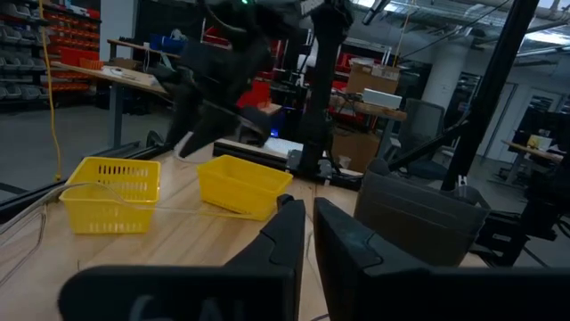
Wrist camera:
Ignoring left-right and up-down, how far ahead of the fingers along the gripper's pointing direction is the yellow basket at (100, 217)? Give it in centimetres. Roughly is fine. 22
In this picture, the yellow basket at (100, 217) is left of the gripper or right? left
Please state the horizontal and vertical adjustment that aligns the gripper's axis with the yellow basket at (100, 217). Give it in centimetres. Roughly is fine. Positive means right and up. -25, -13
